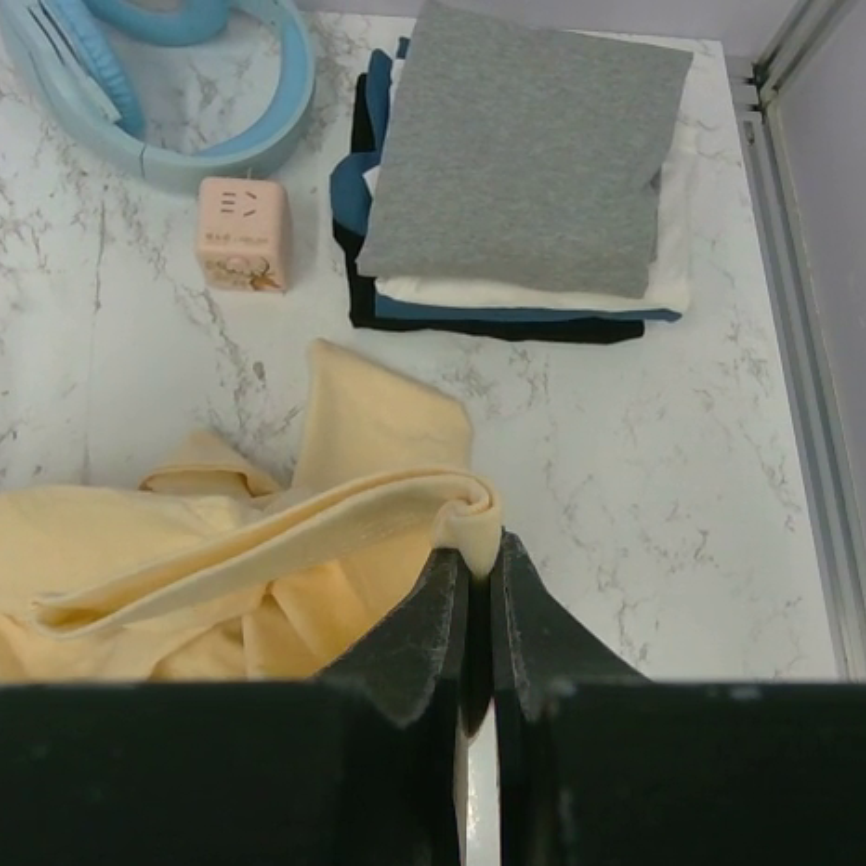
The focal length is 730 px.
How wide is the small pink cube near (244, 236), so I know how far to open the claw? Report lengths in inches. around 2.3in
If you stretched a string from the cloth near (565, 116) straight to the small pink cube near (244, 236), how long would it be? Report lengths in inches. around 8.9in
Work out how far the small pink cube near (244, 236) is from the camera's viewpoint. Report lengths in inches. around 18.7in
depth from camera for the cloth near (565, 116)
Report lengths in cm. around 48.0cm
